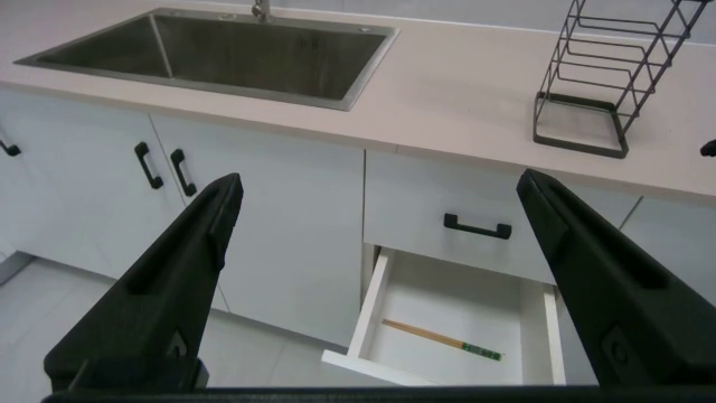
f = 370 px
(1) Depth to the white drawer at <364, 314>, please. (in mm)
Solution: Around 634 mm.
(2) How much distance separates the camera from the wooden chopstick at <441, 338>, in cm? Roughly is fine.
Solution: 74 cm.
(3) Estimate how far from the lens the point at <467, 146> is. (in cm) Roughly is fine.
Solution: 51 cm or so.
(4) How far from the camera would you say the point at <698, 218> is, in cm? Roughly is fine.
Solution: Depth: 48 cm.
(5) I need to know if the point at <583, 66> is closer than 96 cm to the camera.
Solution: yes
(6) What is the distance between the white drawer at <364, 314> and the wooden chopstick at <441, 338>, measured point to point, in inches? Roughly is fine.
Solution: Somewhere around 8 in.
